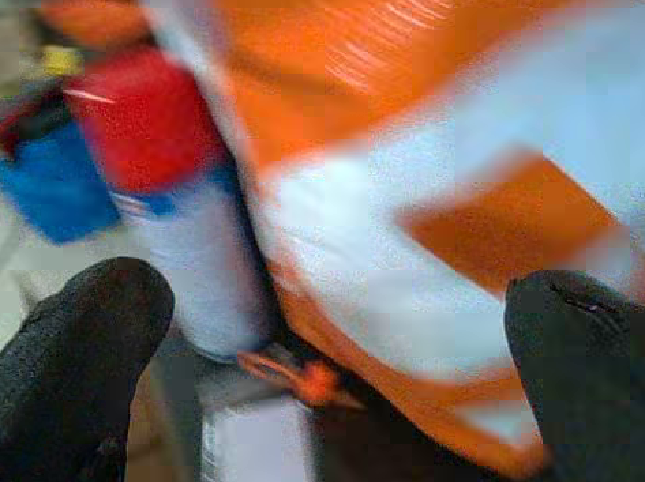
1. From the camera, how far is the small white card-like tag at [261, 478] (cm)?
30.5 centimetres
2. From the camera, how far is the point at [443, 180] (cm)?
19.2 centimetres
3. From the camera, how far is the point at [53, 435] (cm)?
6.1 centimetres
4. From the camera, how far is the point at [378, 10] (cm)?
17.2 centimetres
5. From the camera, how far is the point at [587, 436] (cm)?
7.7 centimetres
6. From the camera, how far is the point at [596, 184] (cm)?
18.9 centimetres
